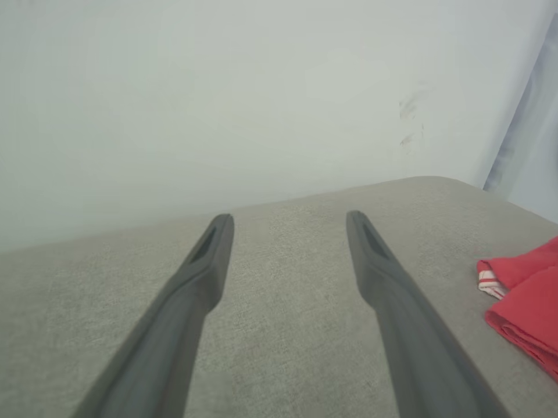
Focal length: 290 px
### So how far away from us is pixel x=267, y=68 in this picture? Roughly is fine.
20 inches

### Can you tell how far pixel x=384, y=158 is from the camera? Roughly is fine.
28 inches

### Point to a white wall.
x=195, y=87

